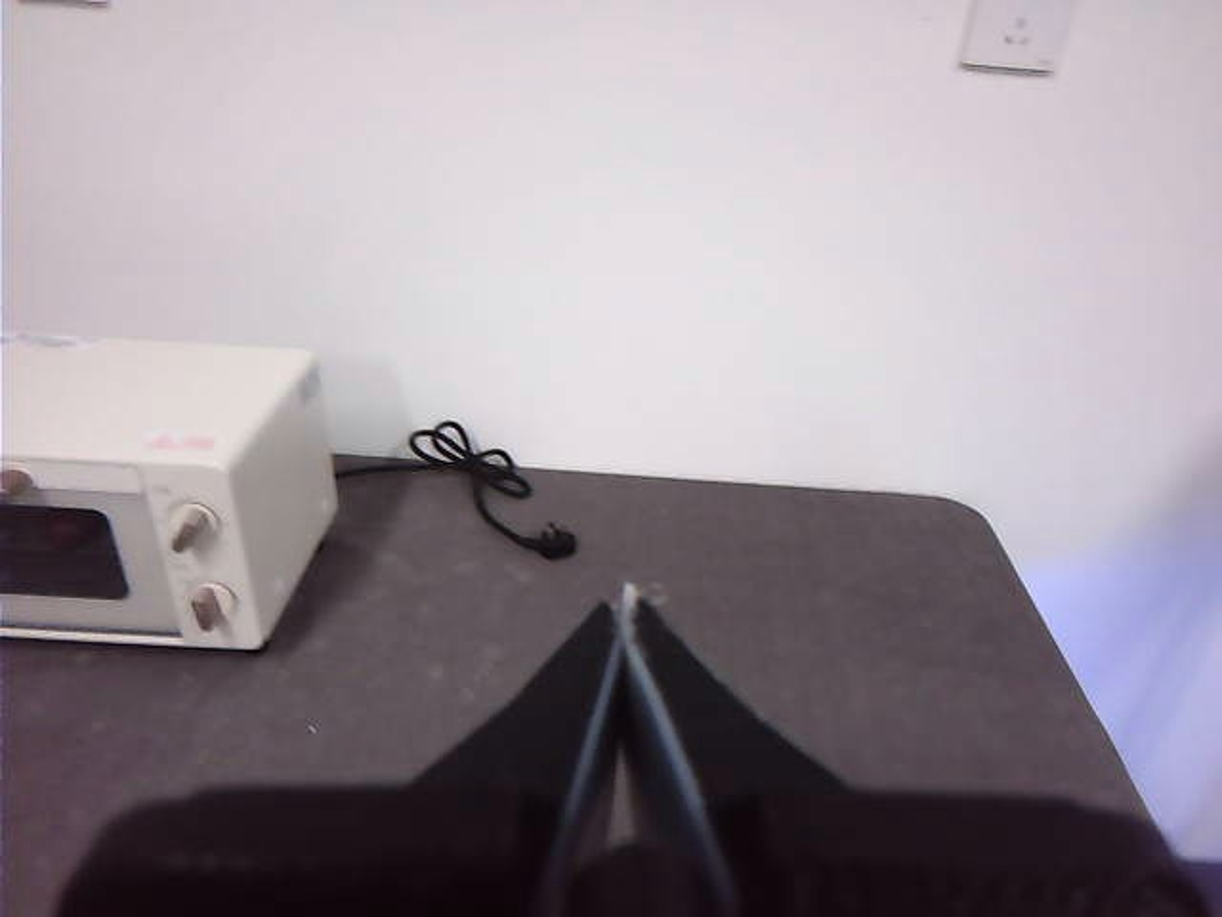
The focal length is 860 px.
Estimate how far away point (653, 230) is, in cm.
86.1
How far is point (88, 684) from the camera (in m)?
0.685
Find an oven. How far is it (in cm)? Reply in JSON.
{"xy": [155, 491], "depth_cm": 61.9}
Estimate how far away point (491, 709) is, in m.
0.699
